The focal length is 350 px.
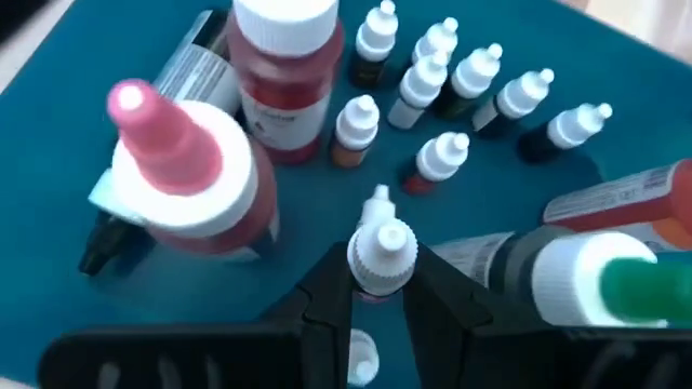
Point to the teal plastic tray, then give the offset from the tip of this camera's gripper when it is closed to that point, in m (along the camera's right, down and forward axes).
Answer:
(65, 142), offset (-0.137, -0.044, 0.046)

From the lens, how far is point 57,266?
0.144m

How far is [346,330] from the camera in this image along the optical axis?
0.221 feet

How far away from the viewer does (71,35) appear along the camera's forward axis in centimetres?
16.7

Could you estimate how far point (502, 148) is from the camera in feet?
0.644

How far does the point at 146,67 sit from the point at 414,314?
0.171m

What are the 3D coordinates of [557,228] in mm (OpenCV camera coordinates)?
(62, 9, 104)

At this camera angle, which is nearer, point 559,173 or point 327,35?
point 327,35

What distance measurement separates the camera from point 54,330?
0.139 metres

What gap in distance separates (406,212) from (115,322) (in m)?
0.137

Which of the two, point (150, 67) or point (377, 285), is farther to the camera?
point (150, 67)

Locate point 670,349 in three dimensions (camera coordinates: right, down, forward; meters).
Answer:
(0.032, 0.015, 0.034)

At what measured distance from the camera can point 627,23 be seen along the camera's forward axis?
0.241 meters

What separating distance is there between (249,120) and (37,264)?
4.18 inches

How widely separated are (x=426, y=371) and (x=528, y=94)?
136 millimetres

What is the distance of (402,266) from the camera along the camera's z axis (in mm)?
83

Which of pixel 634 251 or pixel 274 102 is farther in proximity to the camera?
pixel 274 102

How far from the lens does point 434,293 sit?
7.0cm
